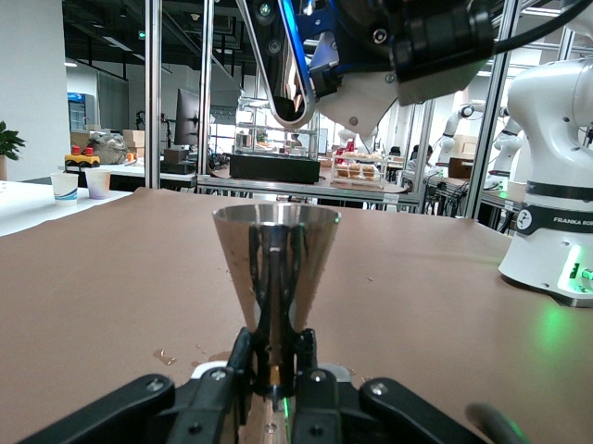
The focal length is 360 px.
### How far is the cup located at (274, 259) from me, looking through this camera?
0.11 metres

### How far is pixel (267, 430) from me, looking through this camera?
0.12 metres

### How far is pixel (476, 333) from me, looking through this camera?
0.46 metres

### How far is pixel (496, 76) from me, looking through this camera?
1.19 metres

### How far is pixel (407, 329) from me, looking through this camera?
0.46 metres

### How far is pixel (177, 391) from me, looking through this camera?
0.12 metres

